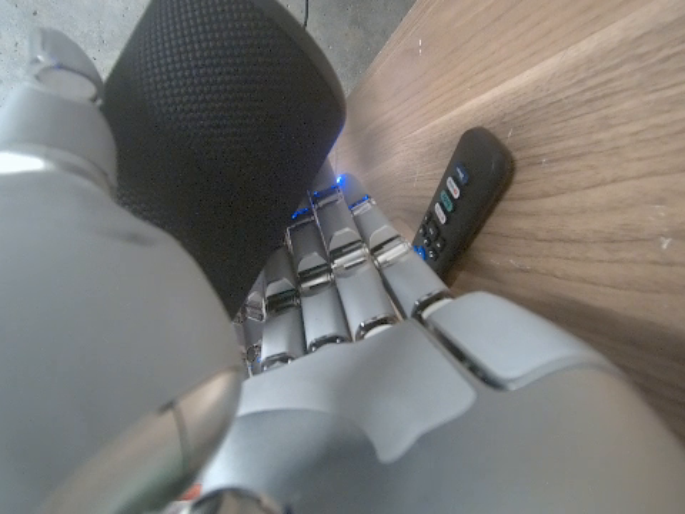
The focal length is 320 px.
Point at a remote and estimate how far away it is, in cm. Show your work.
Location: (478, 170)
Edges: (438, 188), (487, 217)
Size in the image = sqrt((487 - 438)^2 + (217 - 188)^2) = 57 px
True size: about 3.4 cm
Distance from the camera = focal length * true size / size in the image = 320 * 3.4 / 57 = 19.1 cm
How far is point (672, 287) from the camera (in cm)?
11.0
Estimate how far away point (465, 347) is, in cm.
6.7
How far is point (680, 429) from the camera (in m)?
0.108
